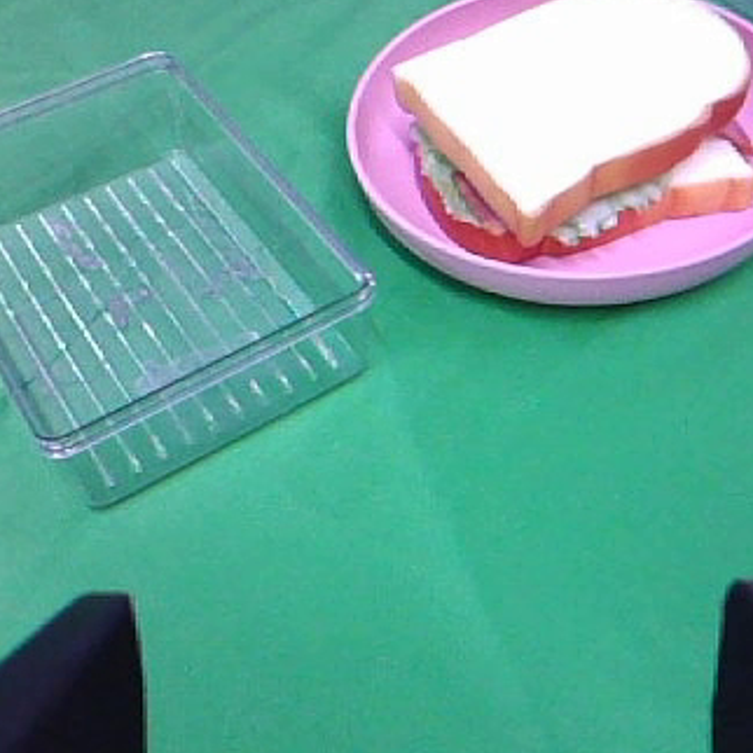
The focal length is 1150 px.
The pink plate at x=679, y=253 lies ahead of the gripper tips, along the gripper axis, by 37.4 cm.
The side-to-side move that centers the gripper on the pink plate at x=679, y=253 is 11.5 cm to the right.
